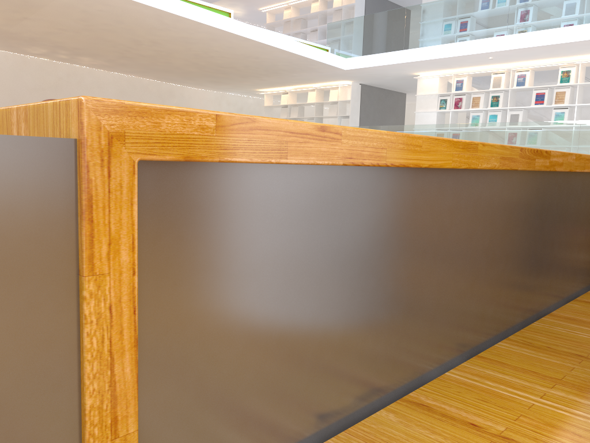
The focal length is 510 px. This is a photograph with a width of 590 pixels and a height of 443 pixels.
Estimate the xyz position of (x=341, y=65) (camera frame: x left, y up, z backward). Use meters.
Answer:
(-0.89, 2.99, -9.80)

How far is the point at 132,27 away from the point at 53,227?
29.1 feet

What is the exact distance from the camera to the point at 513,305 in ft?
3.77

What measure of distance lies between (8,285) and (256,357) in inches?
11.1

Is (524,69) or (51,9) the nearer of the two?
(51,9)

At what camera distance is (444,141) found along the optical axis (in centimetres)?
82

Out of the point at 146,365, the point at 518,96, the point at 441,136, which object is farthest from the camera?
the point at 518,96

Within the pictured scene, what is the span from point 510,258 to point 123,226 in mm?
911

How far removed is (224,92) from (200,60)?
3.61 metres

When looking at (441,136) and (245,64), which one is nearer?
(441,136)

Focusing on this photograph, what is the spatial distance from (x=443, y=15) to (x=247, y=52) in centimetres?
345

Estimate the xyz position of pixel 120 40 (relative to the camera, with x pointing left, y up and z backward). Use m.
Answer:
(3.11, 3.21, -9.08)

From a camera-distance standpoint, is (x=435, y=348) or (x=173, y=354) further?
(x=435, y=348)

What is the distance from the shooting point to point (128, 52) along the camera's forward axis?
32.5 feet

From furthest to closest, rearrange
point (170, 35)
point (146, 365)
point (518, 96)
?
point (518, 96) > point (170, 35) > point (146, 365)

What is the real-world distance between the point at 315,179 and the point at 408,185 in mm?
213

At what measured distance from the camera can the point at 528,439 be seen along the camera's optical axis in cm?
69

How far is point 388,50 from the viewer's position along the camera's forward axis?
9317 millimetres

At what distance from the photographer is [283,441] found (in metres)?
0.63

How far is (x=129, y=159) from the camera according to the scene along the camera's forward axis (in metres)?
0.43

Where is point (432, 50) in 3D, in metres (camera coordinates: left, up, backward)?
(-2.32, 2.87, -8.58)

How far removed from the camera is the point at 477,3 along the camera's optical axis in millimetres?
8131

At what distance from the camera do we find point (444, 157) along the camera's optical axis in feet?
2.72
